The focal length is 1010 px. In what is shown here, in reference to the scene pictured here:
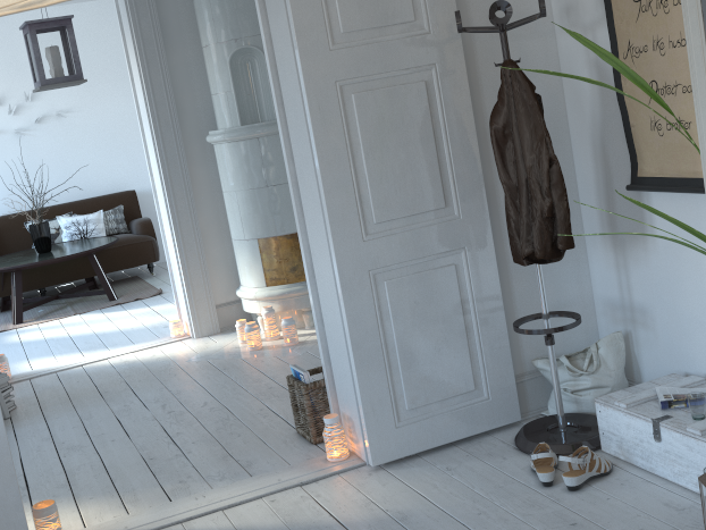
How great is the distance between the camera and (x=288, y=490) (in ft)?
12.6

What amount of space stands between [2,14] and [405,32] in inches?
113

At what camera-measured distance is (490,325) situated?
403cm

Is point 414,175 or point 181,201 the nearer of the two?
point 414,175

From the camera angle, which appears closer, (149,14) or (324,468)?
(324,468)

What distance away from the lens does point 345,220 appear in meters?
3.75

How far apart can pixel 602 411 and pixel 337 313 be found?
3.40ft

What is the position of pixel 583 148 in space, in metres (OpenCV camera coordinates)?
(0.94, -0.48, 4.12)

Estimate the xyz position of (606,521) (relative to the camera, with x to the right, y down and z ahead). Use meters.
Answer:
(0.79, 0.80, 3.19)

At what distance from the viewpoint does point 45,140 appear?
33.0 ft

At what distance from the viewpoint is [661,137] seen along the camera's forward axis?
11.9 ft

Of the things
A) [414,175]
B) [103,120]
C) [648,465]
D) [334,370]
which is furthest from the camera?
[103,120]

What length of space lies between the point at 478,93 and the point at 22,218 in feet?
22.8

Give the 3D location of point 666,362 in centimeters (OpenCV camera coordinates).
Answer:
(121, 37, 395)

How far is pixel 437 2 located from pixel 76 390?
11.0 ft

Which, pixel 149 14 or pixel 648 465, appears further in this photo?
pixel 149 14

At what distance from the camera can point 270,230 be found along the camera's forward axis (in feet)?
20.7

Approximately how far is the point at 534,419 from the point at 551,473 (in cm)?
69

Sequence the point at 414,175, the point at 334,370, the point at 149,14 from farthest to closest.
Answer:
the point at 149,14 → the point at 334,370 → the point at 414,175

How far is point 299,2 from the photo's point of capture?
3.60m

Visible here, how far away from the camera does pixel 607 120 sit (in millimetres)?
3934

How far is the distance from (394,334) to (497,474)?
2.10 feet

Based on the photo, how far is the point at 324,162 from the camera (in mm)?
3696
